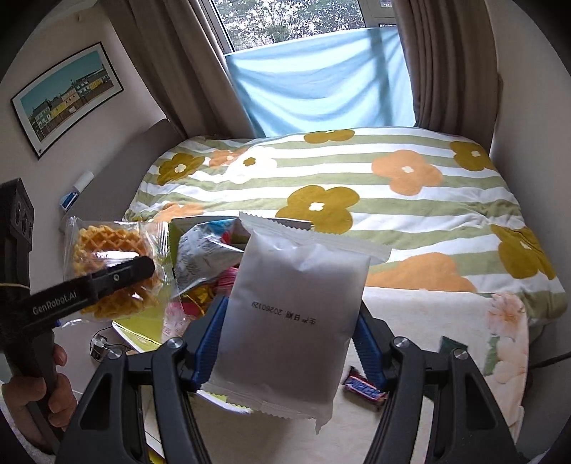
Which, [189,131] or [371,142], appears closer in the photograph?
[371,142]

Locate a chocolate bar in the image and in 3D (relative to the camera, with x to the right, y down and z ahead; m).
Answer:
(364, 387), at (0.102, 0.188, 0.228)

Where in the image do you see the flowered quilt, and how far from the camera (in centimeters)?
(393, 186), 69.4 centimeters

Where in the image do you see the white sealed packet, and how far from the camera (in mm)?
(296, 307), 92 mm

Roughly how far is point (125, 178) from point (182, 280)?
1.215 m

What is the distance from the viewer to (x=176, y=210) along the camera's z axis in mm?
898

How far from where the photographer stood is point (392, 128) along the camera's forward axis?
0.884m

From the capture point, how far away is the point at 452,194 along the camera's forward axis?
0.593 metres

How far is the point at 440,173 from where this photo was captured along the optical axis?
660 mm

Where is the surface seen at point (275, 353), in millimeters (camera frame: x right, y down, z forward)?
(-5, 49, 89)

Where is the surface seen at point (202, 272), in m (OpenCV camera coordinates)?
(-0.105, 0.036, 0.261)

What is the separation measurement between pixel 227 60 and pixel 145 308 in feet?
5.082

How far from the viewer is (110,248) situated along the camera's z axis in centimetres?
14.3

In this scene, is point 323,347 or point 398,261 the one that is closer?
point 323,347

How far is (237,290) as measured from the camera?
0.329 feet

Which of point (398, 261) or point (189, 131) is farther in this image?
point (189, 131)

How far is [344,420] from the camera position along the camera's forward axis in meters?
0.217

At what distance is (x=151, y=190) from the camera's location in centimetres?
104.6

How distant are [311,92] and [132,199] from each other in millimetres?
1260

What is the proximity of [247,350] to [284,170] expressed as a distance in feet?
2.961
